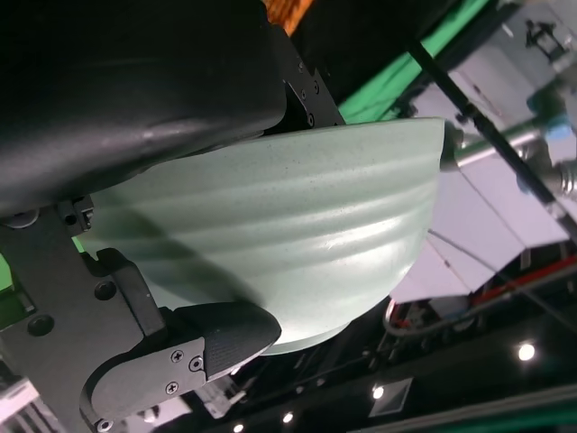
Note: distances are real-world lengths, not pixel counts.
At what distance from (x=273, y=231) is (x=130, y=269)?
0.037 metres

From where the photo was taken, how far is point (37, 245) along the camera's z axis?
0.199ft

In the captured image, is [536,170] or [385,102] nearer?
[385,102]

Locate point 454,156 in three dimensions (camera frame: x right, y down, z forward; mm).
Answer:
(602, -230, 1325)

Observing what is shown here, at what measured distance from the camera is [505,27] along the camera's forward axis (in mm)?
1208

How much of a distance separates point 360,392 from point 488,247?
2.858m

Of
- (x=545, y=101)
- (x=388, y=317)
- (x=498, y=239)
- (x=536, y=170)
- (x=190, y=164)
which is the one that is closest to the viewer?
(x=190, y=164)

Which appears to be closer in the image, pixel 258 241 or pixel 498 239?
pixel 258 241

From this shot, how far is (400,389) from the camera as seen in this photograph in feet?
11.745

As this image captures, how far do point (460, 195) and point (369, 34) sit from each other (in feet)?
4.493

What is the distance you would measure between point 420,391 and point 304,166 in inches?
154.34

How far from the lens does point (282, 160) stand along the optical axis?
8.6cm

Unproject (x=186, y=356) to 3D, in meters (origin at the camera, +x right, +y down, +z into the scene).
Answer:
(-0.025, 0.032, 0.081)

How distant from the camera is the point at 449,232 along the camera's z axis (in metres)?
1.819

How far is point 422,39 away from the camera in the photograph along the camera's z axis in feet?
2.239

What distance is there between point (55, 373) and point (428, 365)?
4049 mm

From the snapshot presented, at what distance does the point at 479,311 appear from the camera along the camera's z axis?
3766 millimetres

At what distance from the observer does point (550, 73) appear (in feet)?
3.608

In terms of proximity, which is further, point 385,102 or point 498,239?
point 498,239

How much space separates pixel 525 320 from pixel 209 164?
12.952 feet

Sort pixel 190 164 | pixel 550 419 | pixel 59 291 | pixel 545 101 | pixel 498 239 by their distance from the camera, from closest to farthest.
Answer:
pixel 59 291 → pixel 190 164 → pixel 545 101 → pixel 498 239 → pixel 550 419

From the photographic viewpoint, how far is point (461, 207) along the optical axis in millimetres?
1821

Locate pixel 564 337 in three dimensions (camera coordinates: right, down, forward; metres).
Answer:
(2.199, 0.979, 2.842)
